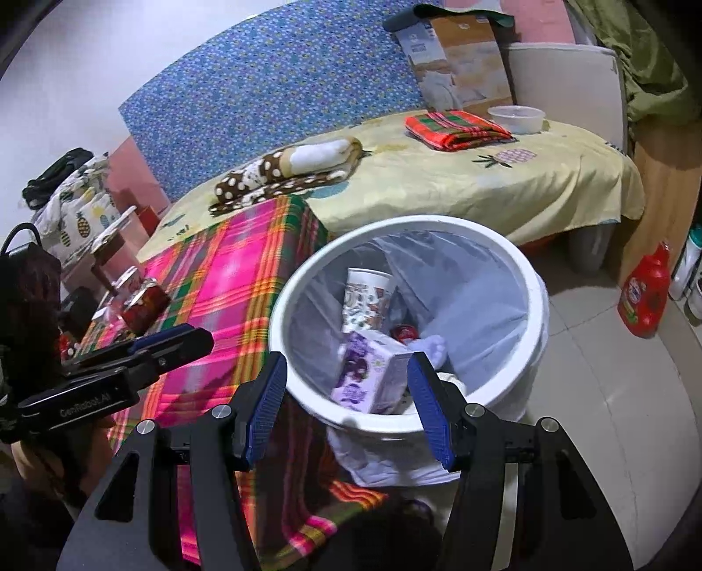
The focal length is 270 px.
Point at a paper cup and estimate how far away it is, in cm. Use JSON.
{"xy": [369, 288], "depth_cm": 31.0}
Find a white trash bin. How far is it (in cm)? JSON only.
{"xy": [381, 449], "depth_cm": 18.8}
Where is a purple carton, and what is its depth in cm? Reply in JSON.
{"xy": [371, 383], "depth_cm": 21.0}
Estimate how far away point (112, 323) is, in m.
0.394
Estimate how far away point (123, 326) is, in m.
0.377
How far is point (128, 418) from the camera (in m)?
0.214
